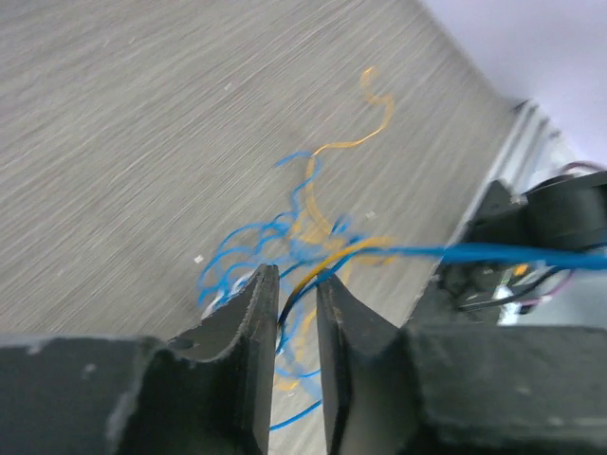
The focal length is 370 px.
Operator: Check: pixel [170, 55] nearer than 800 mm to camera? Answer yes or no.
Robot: Yes.
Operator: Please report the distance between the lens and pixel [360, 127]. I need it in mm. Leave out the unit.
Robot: 424
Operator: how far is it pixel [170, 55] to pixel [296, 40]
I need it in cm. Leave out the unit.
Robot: 14.7
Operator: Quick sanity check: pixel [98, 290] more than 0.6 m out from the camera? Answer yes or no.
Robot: No.
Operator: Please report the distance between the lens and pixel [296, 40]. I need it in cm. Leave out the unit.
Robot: 41.6
